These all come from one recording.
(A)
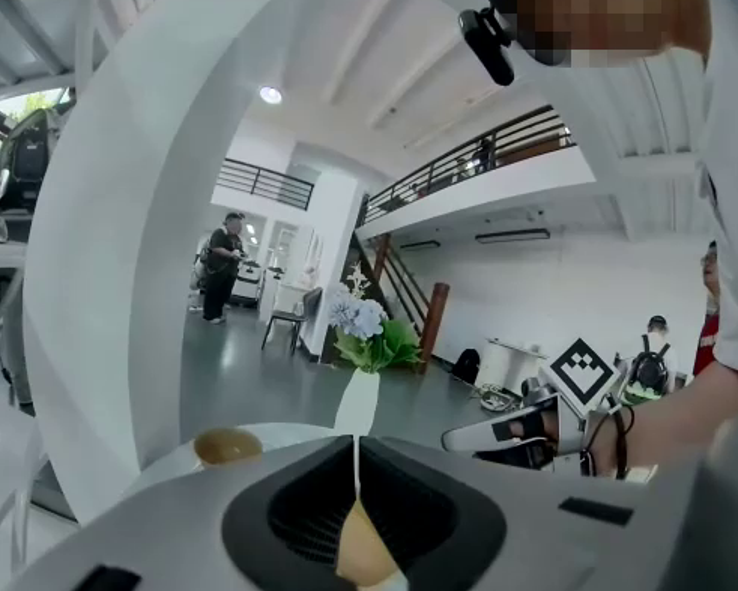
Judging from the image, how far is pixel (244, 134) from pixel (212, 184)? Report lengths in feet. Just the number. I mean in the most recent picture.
17.7
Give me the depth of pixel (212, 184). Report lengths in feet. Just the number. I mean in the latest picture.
1.3
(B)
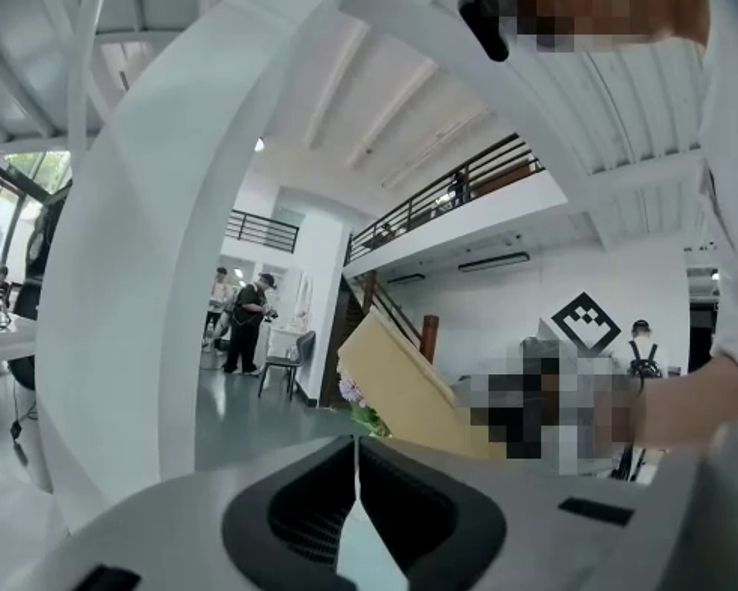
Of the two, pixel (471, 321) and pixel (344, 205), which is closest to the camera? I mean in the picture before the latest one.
pixel (344, 205)
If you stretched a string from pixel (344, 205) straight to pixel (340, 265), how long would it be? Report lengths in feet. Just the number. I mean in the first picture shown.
2.2
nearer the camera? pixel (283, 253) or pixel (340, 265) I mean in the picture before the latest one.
pixel (340, 265)
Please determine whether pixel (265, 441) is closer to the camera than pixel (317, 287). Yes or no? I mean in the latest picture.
yes
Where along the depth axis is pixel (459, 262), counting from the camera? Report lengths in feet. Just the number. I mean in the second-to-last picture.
12.8
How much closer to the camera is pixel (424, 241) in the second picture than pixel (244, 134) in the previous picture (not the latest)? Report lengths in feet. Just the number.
2.2
